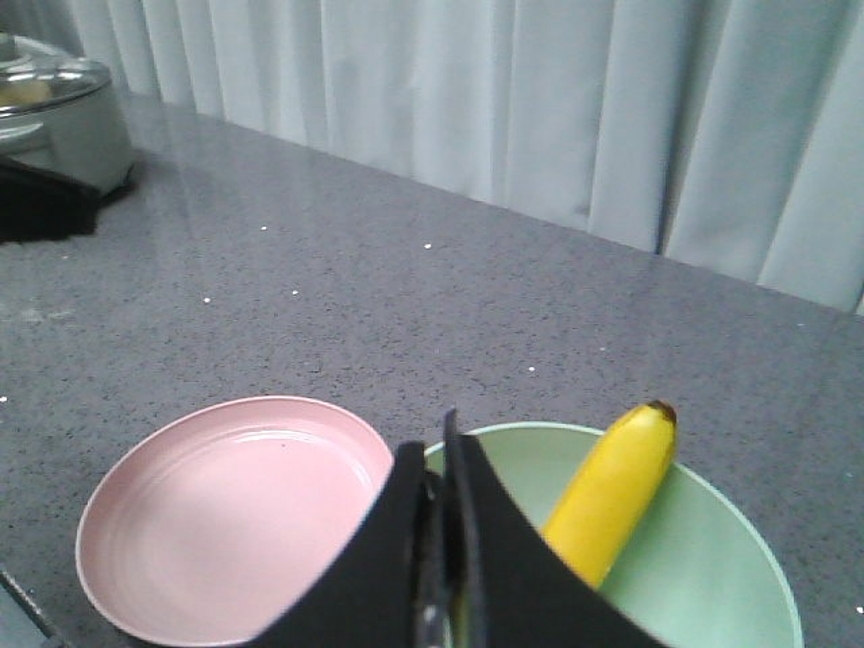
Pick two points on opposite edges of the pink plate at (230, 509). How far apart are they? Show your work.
Real size ≈ 19.5 cm
Opposite edges: (114, 624), (333, 405)
Size in pixels = √((333 − 114)² + (624 − 405)²) = 310 px
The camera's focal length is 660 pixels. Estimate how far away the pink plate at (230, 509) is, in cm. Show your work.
Distance from the camera = focal length × real size ÷ size in pixels = 660 × 19.5 ÷ 310 = 41.5 cm
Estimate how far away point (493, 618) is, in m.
0.07
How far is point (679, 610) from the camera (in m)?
0.35
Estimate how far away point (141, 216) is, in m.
0.84
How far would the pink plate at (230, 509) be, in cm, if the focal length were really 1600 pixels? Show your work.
Distance from the camera = focal length × real size ÷ size in pixels = 1600 × 19.5 ÷ 310 = 100.6 cm
